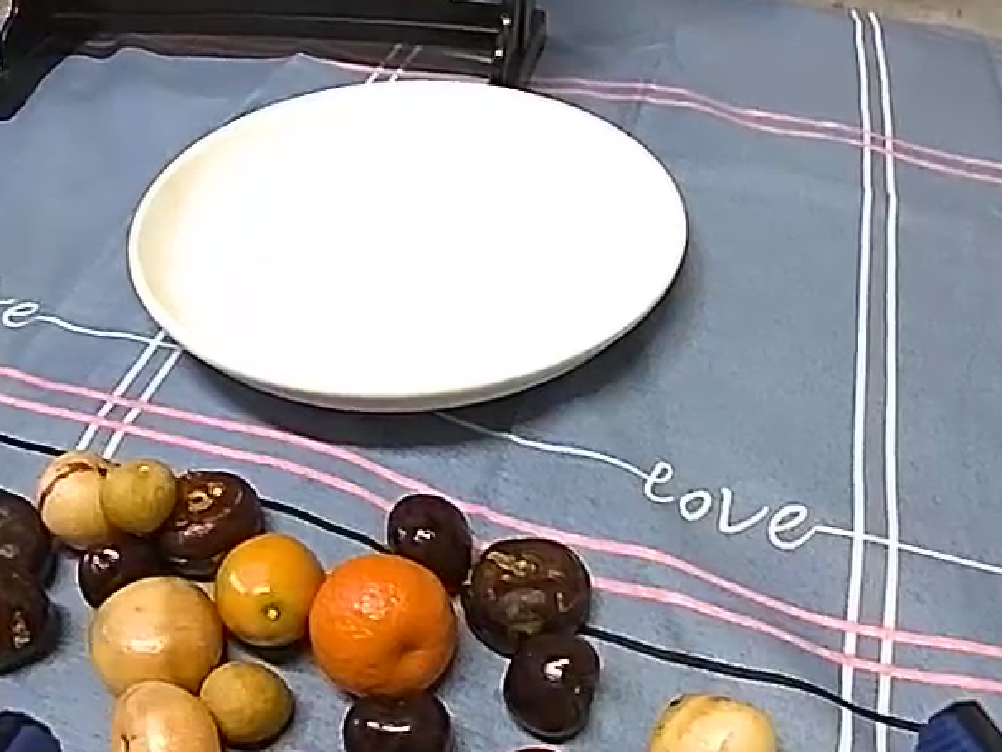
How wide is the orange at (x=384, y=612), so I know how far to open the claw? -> 1.8 in
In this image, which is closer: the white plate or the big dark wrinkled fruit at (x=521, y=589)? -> The big dark wrinkled fruit
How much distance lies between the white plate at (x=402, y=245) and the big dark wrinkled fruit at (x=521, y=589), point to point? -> 8.5 in
